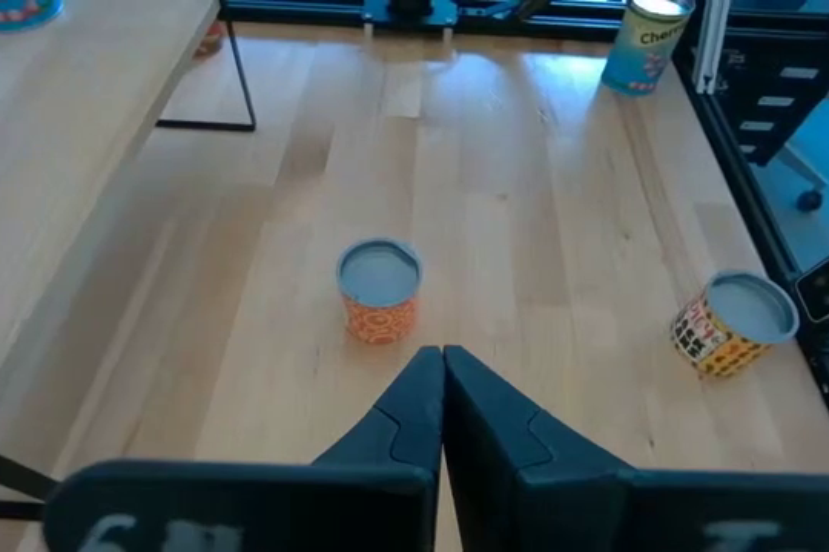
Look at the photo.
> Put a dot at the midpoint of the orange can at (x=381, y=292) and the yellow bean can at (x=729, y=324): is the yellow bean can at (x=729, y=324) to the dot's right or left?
right
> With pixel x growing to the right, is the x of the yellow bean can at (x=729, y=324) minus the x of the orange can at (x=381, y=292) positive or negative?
positive
